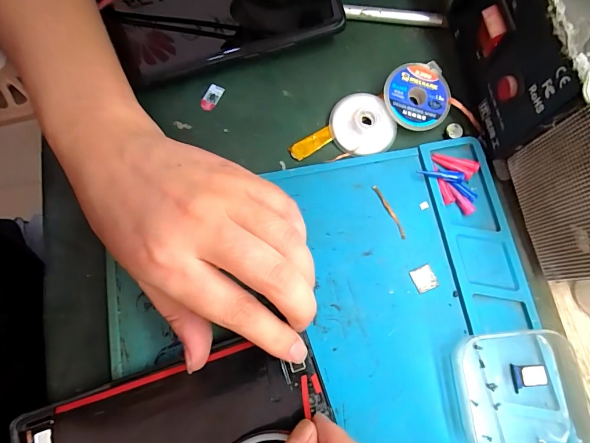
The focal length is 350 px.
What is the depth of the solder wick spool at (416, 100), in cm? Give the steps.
Edge pixels: (416, 62), (416, 131)
Physical size ≈ 4.6 cm
Size in pixels = 131 - 62 = 69 px
Depth = focal length × physical size / size in pixels = 350 × 4.6 / 69 = 23.3 cm
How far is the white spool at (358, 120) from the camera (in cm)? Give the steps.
Edge pixels: (328, 124), (397, 124)
Physical size ≈ 4.6 cm
Size in pixels = 397 - 328 = 69 px
Depth = focal length × physical size / size in pixels = 350 × 4.6 / 69 = 23.3 cm
